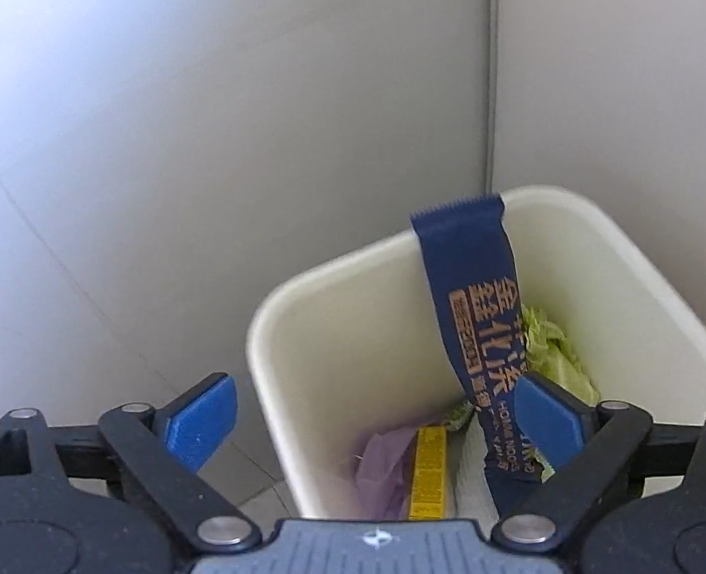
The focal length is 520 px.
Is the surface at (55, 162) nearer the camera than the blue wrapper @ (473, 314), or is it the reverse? surface at (55, 162)
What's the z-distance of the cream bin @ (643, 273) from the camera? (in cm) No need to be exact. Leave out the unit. 24
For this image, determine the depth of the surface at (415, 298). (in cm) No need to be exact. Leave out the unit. 30
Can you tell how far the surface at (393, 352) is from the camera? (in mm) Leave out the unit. 318
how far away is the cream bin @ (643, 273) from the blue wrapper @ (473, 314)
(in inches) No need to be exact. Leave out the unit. 4
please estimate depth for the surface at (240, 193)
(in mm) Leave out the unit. 306
